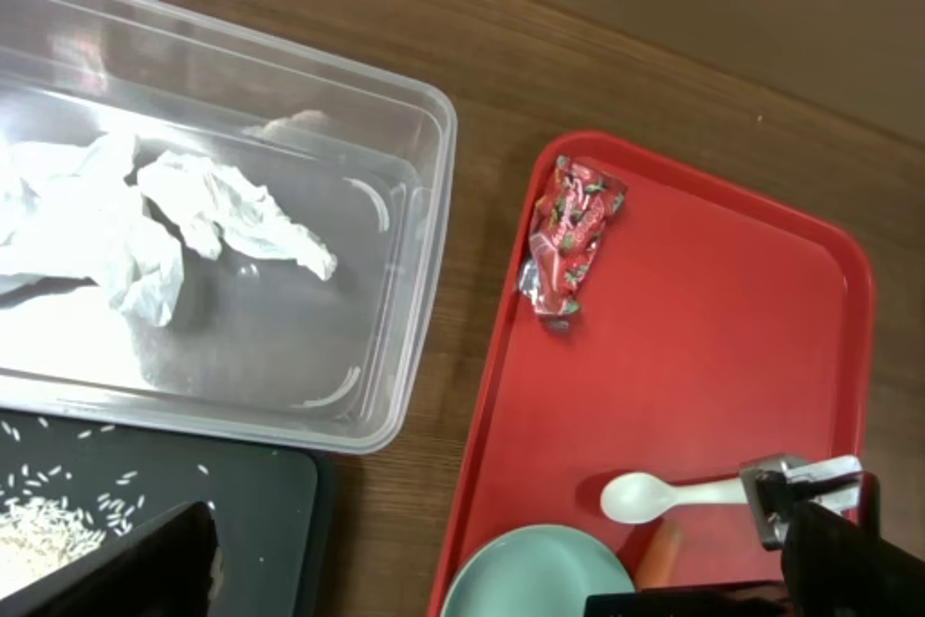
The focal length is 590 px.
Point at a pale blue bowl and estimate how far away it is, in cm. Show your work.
Location: (543, 567)
Edge pixels: (451, 587), (631, 587)
Apparent size = 631 - 451 = 180 px
Actual size ≈ 10.4 cm
Distance from the camera = focal length * actual size / apparent size = 590 * 10.4 / 180 = 34.1 cm
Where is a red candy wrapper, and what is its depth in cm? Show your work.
Location: (579, 204)
Edge pixels: (531, 227), (595, 253)
Apparent size = sqrt((595 - 531)^2 + (253 - 227)^2) = 69 px
Actual size ≈ 4.8 cm
Distance from the camera = focal length * actual size / apparent size = 590 * 4.8 / 69 = 41.0 cm
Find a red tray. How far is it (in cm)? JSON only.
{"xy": [704, 376], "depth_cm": 43.0}
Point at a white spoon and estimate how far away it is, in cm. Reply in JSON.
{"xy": [639, 497], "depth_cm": 38.6}
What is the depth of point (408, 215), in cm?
38.0
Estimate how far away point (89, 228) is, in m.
0.30
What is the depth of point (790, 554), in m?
0.10
